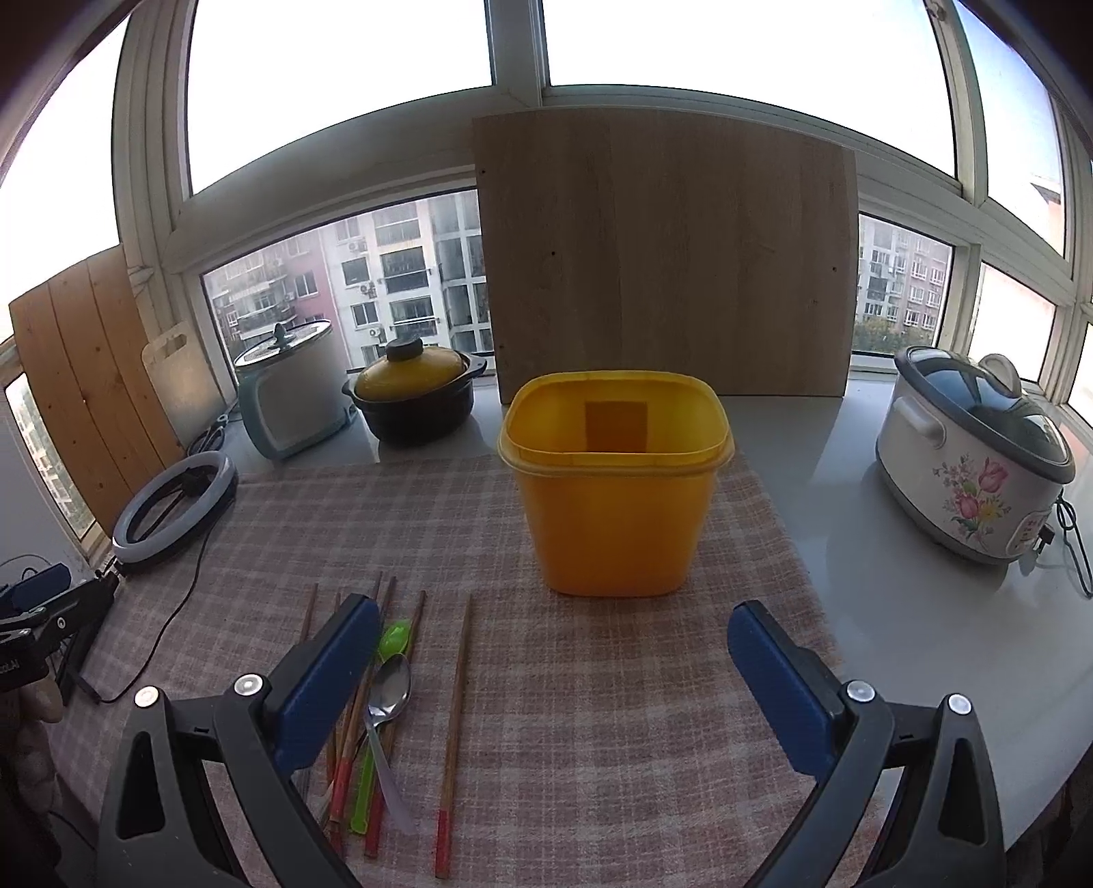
Exceeds 16 centimetres in width: the bin near <616, 458>? Write 1 for yes and 0 for no. Answer: 0
How long would a straight line from the slender brown wooden chopstick near <461, 676> to the big wooden board near <677, 242> be (centimeters)? Answer in a sentence. Answer: The distance is about 53.6 centimetres.
What's the depth to the big wooden board near <677, 242> (centimeters)? Tell me briefly. Answer: Roughly 46.5 centimetres from the viewpoint.
